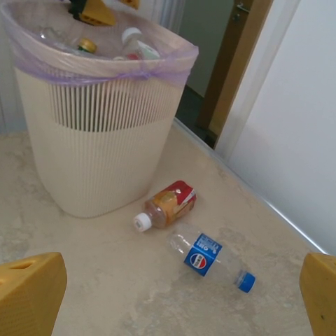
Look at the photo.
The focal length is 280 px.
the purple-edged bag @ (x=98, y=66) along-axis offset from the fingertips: 25.3 cm
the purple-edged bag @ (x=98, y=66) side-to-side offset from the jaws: left: 9.5 cm
